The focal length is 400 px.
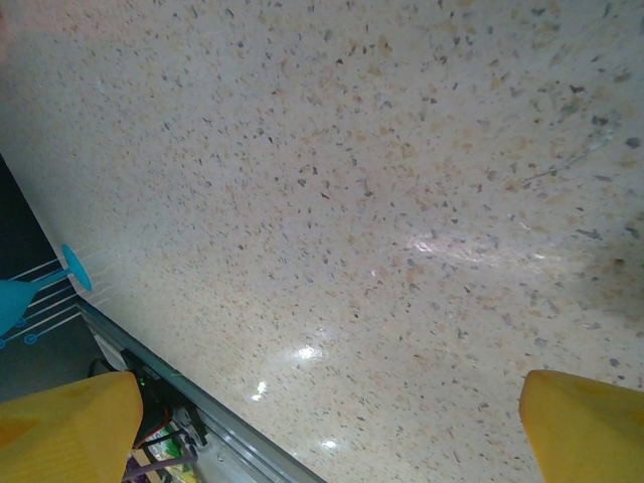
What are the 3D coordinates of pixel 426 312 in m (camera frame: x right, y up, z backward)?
(0.037, -0.024, -0.141)

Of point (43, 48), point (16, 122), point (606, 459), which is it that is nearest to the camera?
point (606, 459)

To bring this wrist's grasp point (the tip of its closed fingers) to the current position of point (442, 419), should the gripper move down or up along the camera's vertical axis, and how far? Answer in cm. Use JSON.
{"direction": "down", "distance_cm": 3.7}

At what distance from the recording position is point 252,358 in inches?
10.68

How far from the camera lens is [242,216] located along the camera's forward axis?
0.196m

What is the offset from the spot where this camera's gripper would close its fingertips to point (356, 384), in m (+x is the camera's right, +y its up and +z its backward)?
(0.015, -0.035, -0.102)

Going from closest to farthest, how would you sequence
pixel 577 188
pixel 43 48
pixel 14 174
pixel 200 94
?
pixel 577 188 < pixel 200 94 < pixel 43 48 < pixel 14 174

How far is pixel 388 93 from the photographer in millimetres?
113

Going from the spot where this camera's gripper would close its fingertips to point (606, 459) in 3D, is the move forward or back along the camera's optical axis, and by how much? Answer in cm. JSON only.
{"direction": "back", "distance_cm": 2.6}

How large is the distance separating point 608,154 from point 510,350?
0.066 meters

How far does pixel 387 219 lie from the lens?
0.440 ft

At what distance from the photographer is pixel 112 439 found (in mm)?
84

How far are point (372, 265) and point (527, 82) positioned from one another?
0.080 m

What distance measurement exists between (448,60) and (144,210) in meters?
0.246

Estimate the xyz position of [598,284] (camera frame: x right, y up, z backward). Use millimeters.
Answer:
(69, -10, -98)

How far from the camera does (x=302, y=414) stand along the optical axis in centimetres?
25.6

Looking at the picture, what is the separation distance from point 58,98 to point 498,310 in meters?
0.339

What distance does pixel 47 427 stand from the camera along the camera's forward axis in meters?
0.067

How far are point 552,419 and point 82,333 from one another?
2.748ft

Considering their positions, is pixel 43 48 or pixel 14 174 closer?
pixel 43 48

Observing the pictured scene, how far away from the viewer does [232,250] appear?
21.8 cm

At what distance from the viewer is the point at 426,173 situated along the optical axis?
0.116 m

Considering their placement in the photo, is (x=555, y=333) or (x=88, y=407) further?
(x=555, y=333)

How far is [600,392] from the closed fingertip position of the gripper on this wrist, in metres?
0.056

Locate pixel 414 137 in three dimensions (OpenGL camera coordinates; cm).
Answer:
(2.6, 3.1, -11.4)

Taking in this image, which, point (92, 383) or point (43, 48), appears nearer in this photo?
point (92, 383)

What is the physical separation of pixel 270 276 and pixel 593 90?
0.513 feet
